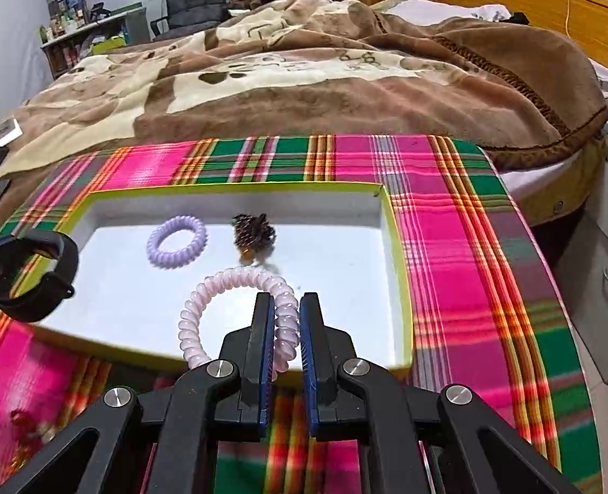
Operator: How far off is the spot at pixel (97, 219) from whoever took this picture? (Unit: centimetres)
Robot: Measured from the camera, the spot at pixel (97, 219) is 29 cm away.
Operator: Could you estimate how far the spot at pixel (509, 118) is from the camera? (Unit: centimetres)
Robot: From the viewpoint of this photo, the spot at pixel (509, 118) is 52 cm away.
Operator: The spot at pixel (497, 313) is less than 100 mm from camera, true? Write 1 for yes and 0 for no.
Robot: 0
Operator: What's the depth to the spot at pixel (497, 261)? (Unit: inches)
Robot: From where the picture was taken, the spot at pixel (497, 261) is about 9 in away.
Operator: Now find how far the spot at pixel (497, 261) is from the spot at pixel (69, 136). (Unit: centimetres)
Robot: The spot at pixel (69, 136) and the spot at pixel (497, 261) sit about 80 cm from each other.
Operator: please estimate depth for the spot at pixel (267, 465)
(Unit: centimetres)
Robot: The camera is separated from the spot at pixel (267, 465) by 15 cm.
